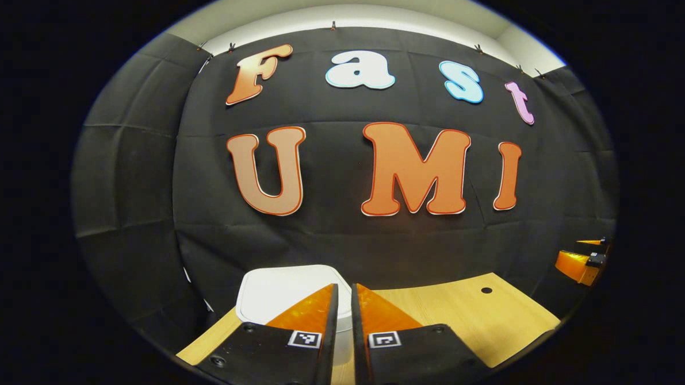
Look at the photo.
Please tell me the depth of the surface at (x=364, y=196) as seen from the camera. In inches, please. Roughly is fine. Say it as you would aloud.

twenty-two inches

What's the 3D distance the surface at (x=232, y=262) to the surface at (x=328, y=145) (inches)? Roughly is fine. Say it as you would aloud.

twenty-seven inches

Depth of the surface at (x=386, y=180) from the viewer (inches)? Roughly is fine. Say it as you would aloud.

twenty-one inches

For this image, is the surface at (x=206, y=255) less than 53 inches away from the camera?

yes

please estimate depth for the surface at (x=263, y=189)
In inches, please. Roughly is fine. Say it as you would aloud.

twenty-three inches

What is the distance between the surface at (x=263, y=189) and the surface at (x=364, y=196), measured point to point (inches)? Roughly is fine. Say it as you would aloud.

thirteen inches

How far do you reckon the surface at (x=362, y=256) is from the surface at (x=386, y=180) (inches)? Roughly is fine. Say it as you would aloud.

twelve inches

